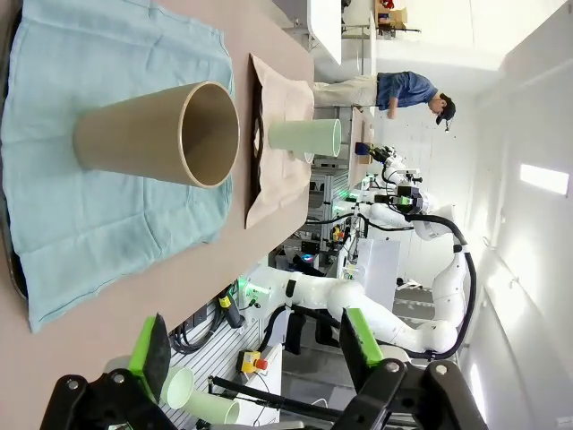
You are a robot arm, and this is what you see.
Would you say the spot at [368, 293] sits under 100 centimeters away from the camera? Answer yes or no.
no
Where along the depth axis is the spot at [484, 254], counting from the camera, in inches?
approximately 150.5 inches
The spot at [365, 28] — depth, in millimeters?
approximately 3310 millimeters
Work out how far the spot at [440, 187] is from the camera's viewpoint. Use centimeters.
approximately 420.2 centimeters
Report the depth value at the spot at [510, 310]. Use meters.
approximately 2.833 meters
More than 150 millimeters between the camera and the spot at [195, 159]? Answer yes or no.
yes
